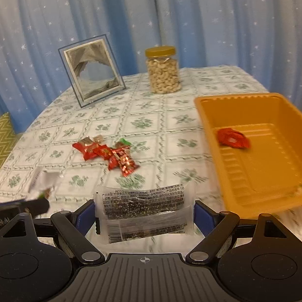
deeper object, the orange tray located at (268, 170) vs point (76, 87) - point (76, 87)
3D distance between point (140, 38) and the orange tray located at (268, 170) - 70 cm
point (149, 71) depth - 53 cm
